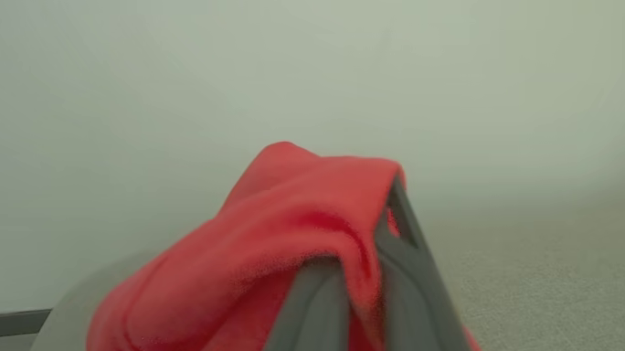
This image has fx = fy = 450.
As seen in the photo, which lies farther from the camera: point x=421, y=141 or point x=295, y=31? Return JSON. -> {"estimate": "point x=421, y=141"}
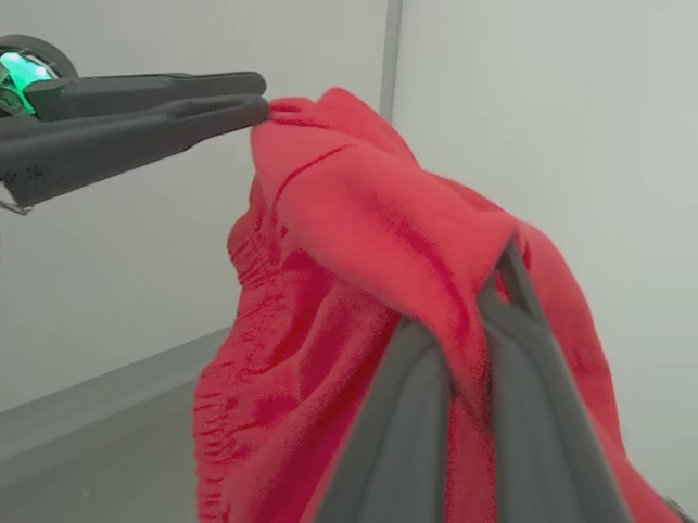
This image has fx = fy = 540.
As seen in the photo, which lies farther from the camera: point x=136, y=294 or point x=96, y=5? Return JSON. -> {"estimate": "point x=136, y=294"}
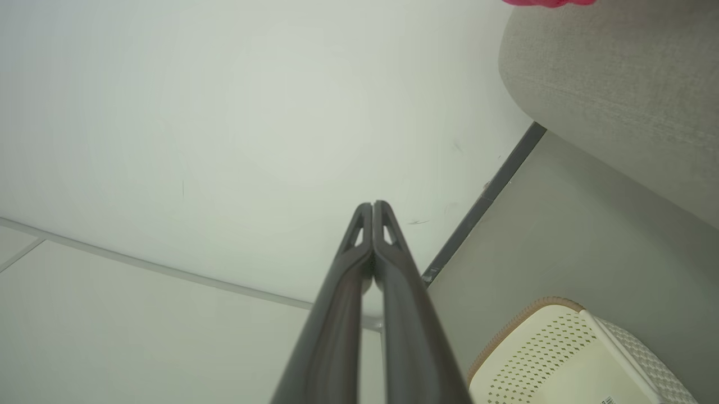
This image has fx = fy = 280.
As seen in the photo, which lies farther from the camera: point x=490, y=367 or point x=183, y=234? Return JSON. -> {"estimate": "point x=183, y=234"}
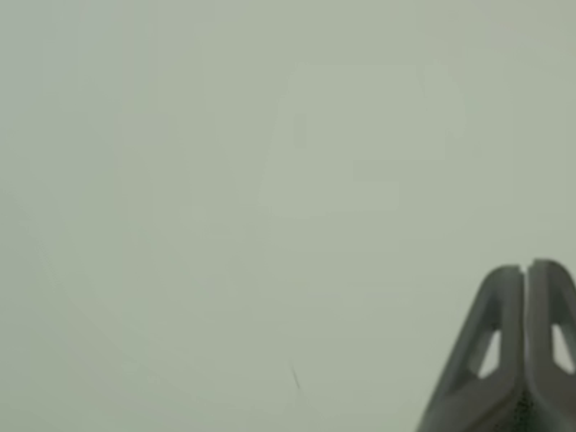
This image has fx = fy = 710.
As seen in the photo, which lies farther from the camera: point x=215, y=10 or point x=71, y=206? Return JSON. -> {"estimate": "point x=71, y=206"}
